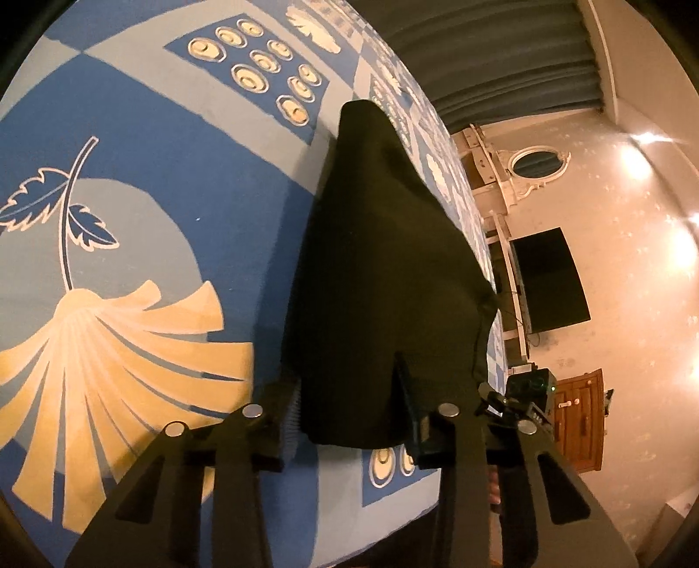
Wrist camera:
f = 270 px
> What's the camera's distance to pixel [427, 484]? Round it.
Approximately 22 cm.
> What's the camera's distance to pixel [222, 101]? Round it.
Approximately 12 cm.
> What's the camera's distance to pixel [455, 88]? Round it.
Approximately 216 cm.
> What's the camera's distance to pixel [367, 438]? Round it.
Approximately 11 cm.
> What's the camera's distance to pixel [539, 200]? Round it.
Approximately 209 cm.
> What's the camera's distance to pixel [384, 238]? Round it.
Approximately 14 cm.
